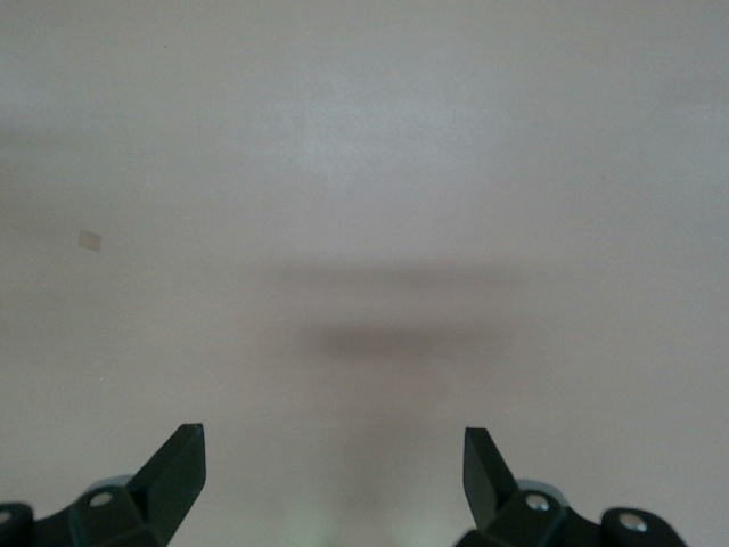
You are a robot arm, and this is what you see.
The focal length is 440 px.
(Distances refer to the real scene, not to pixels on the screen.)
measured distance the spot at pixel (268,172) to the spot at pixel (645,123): 46 centimeters
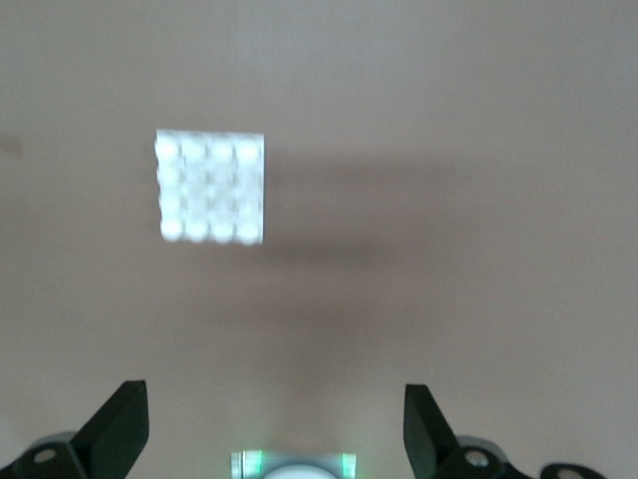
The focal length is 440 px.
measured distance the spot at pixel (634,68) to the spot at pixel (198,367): 66 centimeters
